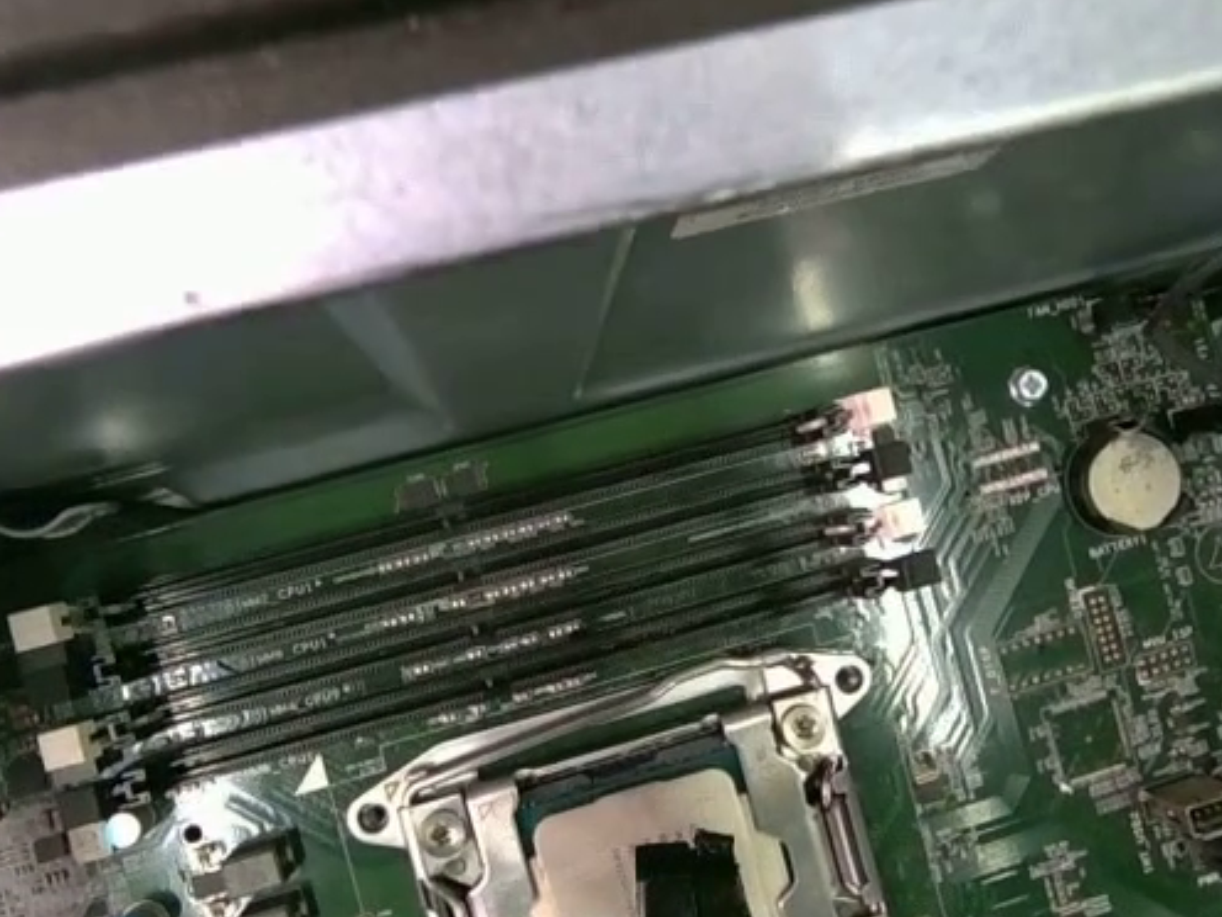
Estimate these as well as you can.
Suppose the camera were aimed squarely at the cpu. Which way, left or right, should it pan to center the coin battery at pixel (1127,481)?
Right
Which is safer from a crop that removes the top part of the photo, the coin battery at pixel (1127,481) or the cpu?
The cpu
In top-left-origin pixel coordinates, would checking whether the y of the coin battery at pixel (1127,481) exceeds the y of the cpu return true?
No
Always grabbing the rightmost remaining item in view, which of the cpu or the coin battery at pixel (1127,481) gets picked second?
The cpu
